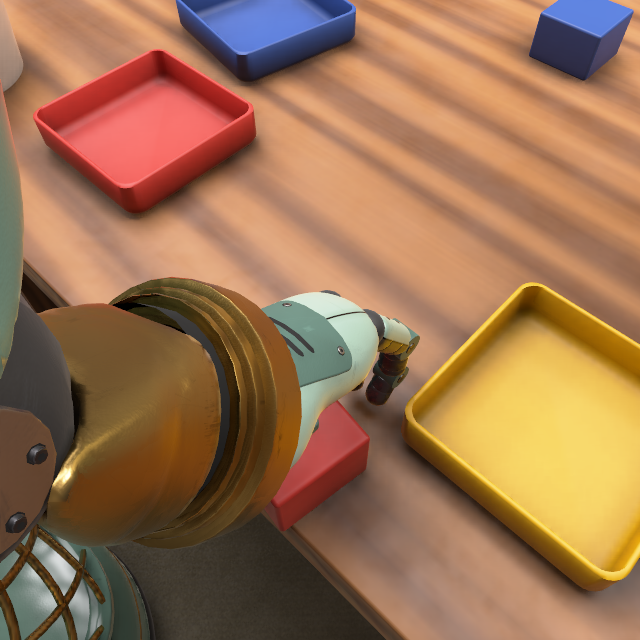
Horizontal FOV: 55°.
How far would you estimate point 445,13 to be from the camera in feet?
1.705

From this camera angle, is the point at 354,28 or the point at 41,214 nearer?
the point at 41,214

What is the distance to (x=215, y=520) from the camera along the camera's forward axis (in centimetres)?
13.9

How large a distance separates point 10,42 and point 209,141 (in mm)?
195

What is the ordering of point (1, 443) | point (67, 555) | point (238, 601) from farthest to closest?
1. point (238, 601)
2. point (67, 555)
3. point (1, 443)

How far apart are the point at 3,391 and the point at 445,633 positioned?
22.7 cm

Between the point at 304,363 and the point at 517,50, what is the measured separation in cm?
41.4

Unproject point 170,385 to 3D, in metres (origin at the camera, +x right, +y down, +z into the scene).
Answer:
(-0.028, 0.012, 0.113)

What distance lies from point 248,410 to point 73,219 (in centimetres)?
30.1

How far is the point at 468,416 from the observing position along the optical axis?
11.87 inches

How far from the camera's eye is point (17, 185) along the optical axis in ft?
0.265

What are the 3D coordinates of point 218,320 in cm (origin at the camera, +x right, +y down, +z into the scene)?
(-2.3, 0.0, 14.0)

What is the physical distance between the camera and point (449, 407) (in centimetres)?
30.4

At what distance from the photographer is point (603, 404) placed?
11.97 inches

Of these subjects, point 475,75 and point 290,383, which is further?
point 475,75

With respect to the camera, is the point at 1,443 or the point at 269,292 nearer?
the point at 1,443

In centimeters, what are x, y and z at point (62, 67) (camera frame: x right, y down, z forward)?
(-20.3, -19.9, 48.3)

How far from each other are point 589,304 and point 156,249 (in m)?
0.255

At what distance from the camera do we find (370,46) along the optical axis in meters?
0.493

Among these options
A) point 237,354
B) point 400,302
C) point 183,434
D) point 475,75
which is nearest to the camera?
point 183,434

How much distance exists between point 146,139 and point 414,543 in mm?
318

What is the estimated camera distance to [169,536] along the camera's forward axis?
0.140 meters

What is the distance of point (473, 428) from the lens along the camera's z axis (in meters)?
0.298
